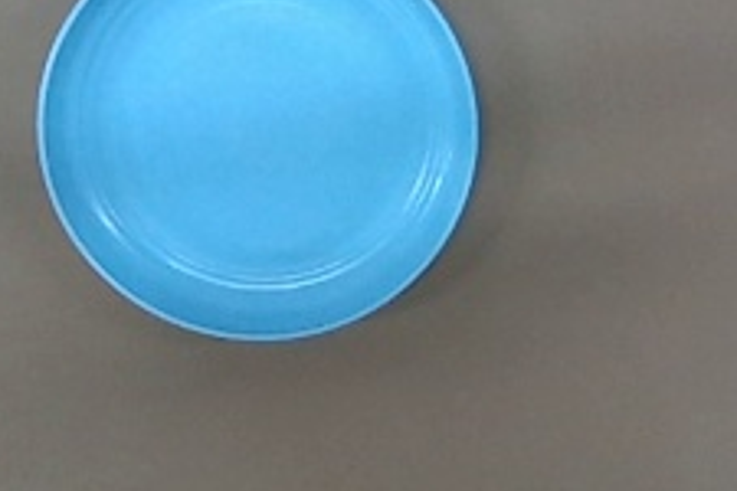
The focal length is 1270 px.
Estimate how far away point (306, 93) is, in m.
0.595
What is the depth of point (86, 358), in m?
0.622
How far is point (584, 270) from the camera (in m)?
0.627
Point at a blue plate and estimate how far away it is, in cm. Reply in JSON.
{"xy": [257, 116], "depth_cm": 59.6}
